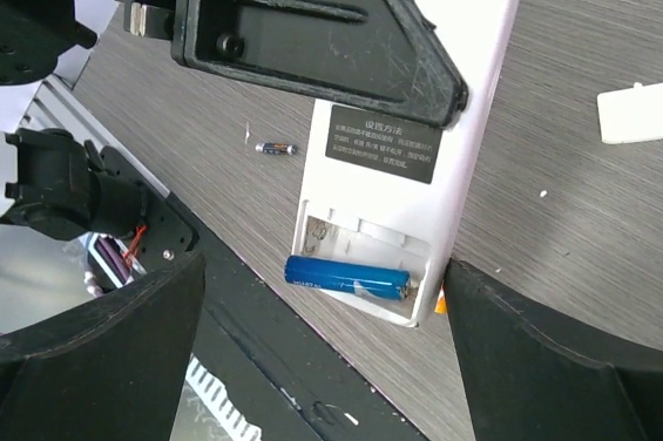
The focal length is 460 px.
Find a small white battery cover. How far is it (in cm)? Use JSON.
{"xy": [643, 113], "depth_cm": 29.5}
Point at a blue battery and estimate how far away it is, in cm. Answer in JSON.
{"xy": [308, 271], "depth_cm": 15.5}
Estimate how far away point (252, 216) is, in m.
0.437
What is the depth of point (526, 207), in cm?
32.3
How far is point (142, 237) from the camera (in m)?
0.491
